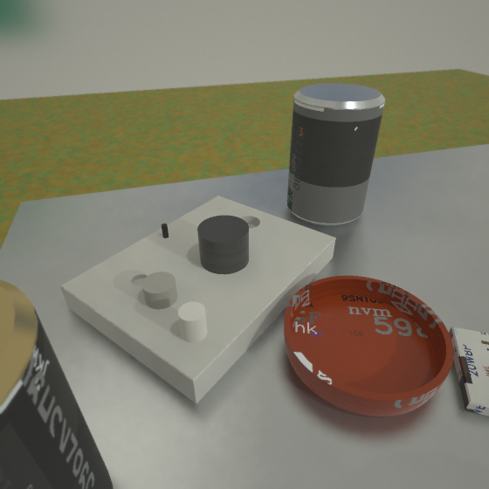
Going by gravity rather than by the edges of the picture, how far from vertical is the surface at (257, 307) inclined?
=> Around 89 deg
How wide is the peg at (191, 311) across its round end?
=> Around 15 mm
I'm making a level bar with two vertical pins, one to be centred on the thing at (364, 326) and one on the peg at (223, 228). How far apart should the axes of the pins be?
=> Around 106 mm
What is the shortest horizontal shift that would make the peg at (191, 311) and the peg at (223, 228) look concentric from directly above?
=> Around 71 mm
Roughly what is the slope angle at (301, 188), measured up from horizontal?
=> Around 90 deg
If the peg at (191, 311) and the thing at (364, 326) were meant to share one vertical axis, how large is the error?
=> Around 99 mm
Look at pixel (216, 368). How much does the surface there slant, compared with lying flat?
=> Around 90 deg
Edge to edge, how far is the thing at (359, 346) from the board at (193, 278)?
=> Around 7 mm
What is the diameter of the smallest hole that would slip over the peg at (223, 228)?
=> Around 35 mm
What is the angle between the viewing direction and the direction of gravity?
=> Around 55 deg
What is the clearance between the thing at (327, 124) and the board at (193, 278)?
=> Around 33 mm
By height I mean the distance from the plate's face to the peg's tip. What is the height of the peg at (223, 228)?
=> Around 26 mm
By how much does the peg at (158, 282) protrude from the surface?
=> Around 13 mm
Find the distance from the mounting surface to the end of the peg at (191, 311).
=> Around 17 mm
